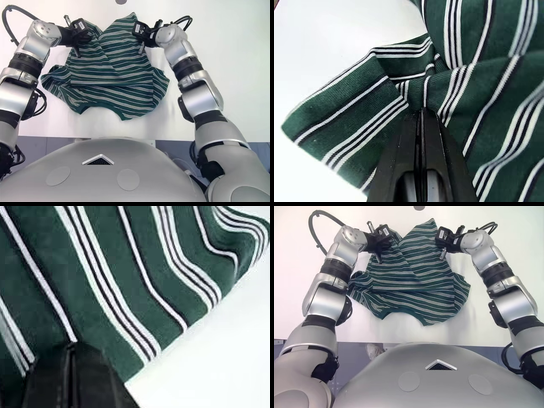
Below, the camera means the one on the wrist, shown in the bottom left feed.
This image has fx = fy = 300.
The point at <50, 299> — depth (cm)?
I'd say 9.5 cm.
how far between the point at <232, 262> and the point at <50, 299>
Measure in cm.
Looks like 10.2 cm.
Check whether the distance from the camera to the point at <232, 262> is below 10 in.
yes
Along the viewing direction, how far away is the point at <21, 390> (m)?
Somewhere near 0.072 m.
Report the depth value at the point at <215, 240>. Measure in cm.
I'd say 15.6 cm.
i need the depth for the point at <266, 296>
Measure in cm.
The point at <266, 296> sits about 18.6 cm away.
